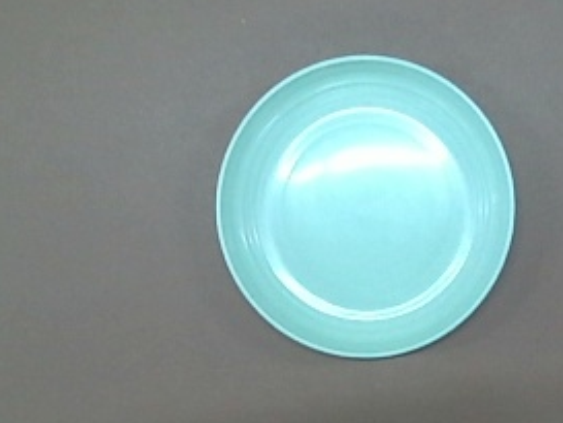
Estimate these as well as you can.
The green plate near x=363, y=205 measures 19.8 cm across.
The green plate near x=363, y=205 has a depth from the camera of 54.6 cm.
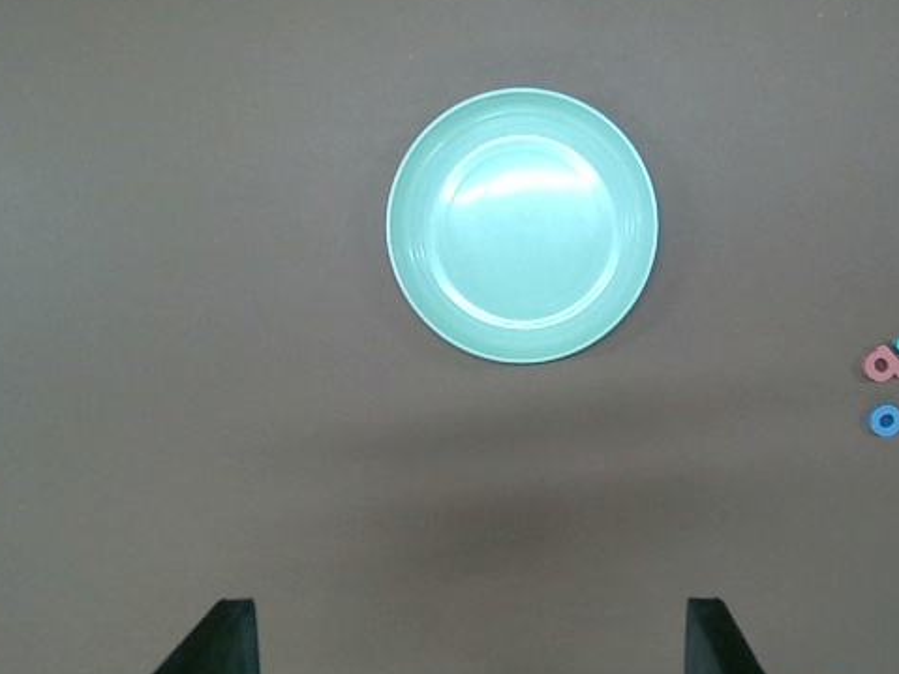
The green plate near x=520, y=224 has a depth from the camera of 54.6 cm.
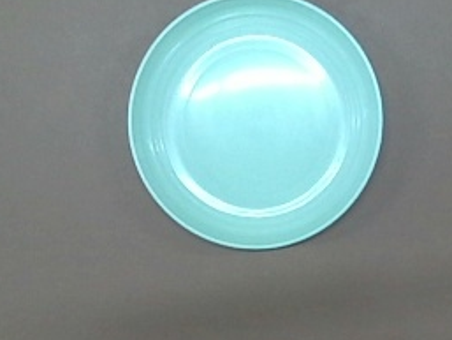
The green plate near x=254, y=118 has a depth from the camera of 54.6 cm.
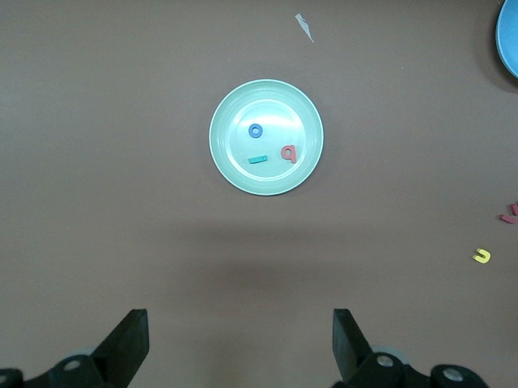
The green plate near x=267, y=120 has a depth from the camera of 55.7 cm.
